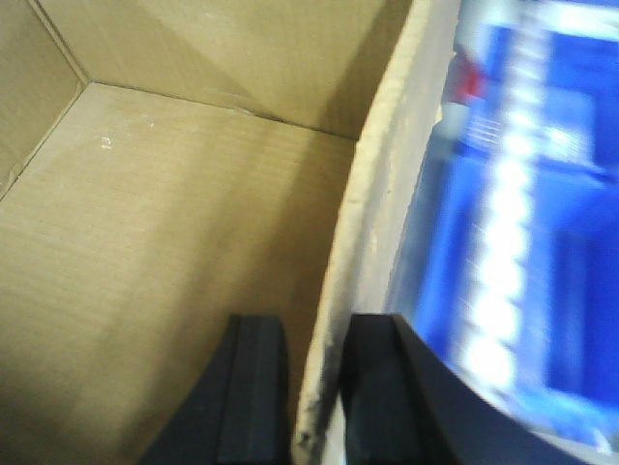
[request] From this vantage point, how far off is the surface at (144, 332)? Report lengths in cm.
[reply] 29.0cm.
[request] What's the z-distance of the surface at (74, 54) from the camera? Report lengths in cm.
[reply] 37.7cm.
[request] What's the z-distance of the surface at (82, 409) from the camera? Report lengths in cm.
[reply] 27.3cm.
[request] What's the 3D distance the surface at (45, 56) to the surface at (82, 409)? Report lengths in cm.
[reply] 25.5cm.
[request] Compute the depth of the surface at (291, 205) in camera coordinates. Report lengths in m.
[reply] 0.328m.
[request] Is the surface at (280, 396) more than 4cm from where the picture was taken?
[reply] Yes.
